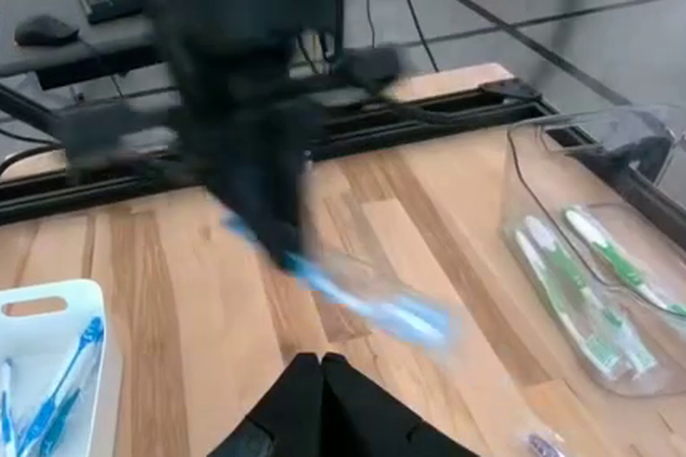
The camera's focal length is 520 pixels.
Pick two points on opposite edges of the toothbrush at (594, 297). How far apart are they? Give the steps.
Real span ≈ 17.8 cm
Edge pixels: (531, 216), (650, 368)
Span in pixels = √((650 − 531)² + (368 − 216)²) = 193 px
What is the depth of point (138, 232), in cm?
60.7
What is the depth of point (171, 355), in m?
0.470
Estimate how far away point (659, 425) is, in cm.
37.5
